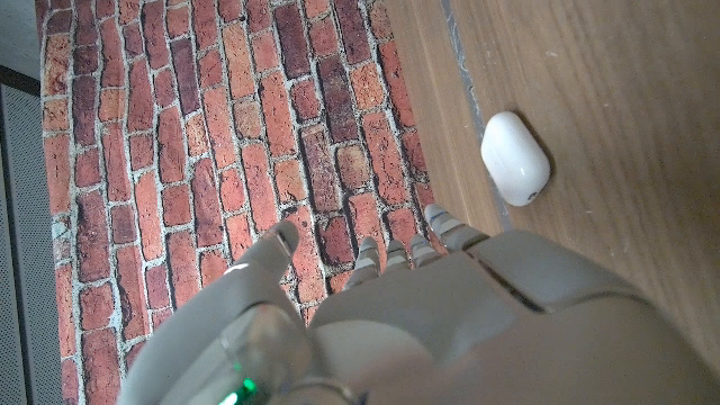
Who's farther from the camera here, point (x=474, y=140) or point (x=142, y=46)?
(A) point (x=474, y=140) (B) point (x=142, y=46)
(B)
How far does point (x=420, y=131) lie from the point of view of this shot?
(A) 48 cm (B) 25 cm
(A)
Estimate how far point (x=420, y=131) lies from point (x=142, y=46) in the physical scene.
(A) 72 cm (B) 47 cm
(A)
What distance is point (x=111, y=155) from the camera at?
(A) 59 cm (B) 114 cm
(A)
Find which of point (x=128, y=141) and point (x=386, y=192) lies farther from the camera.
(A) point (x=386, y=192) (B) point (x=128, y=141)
(B)
